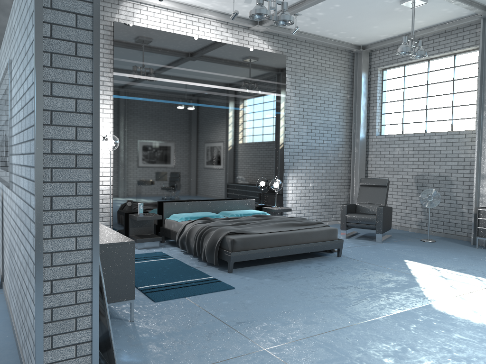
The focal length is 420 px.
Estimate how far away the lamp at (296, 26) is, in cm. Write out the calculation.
Opposite edges: (297, 13), (295, 34)
Physical span ≈ 37.9 cm
Apparent span = √((297 - 295)² + (34 - 13)²) = 21 px
Distance from the camera = focal length × physical span / apparent span = 420 × 37.9 / 21 = 758.0 cm
